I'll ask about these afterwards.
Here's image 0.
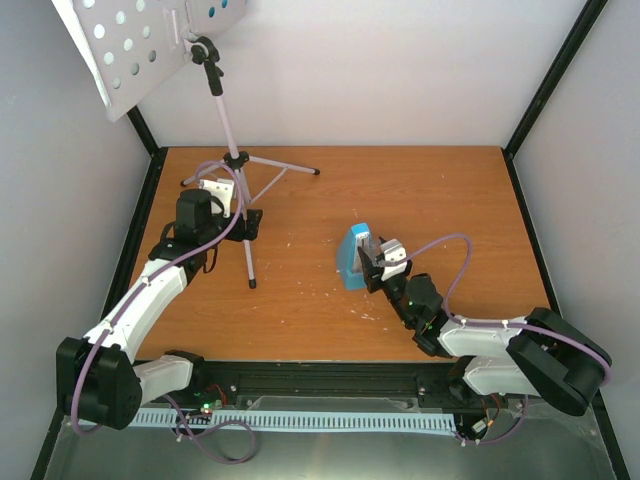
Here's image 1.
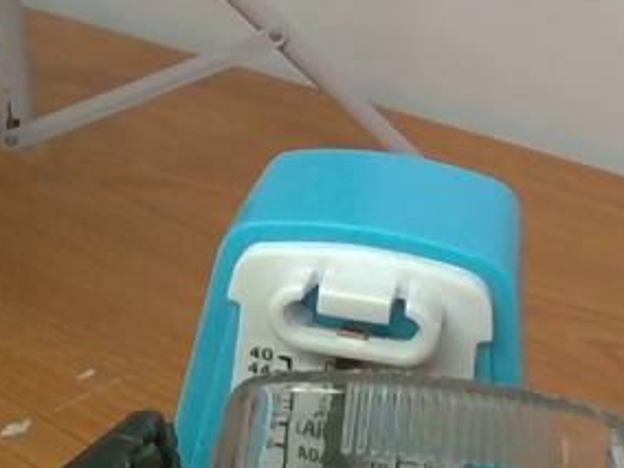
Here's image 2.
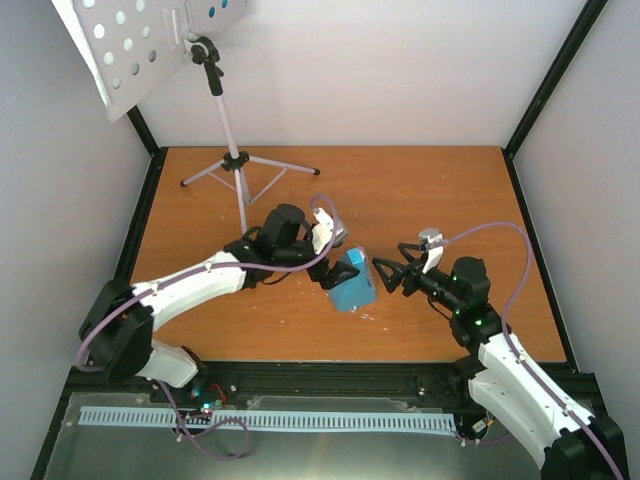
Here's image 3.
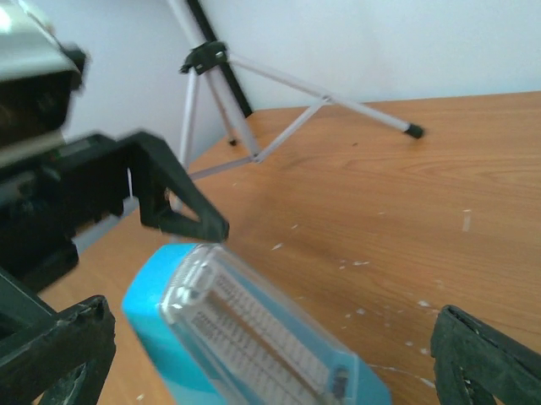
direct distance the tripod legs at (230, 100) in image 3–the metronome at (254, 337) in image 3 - 0.40 m.
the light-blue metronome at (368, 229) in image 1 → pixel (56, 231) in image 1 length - 0.39 m.
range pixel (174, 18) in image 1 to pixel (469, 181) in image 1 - 0.65 m.
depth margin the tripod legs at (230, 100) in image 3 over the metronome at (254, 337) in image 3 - 0.33 m.
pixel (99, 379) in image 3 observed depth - 0.09 m.
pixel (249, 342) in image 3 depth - 0.15 m.
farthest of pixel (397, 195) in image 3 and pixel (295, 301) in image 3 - Pixel (397, 195) in image 3.
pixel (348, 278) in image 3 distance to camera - 0.35 m.
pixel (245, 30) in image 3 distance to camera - 0.75 m.
